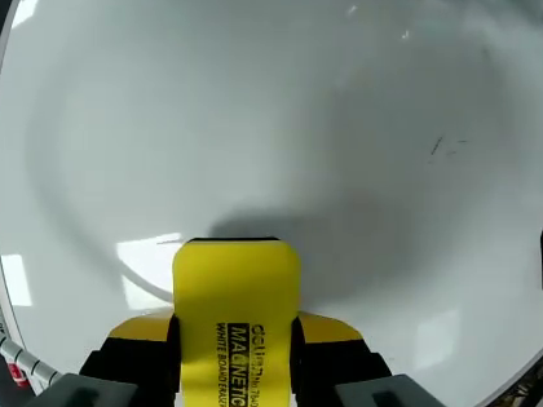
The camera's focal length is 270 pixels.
Can you measure the surface at <223, 175> to the surface at <132, 44>, in m? ~0.111 meters
Camera distance of the surface at <193, 87>, in m? ~0.144 meters
At what distance from the camera does the surface at <223, 175> appear, in m? ~0.144 meters
Okay, the surface at <173, 323> versus the surface at <142, 283>: which one's closer to the camera? the surface at <173, 323>
The surface at <132, 44> is how far from the camera, in m? ~0.141 meters
Looking at this photo, what's the depth of the surface at <303, 234>, in m? ~0.147 meters
The surface at <54, 215> and the surface at <303, 234>: distance, in m? ~0.156 meters
Let me know the depth of the surface at <54, 215>. I need it in m. ~0.135 meters
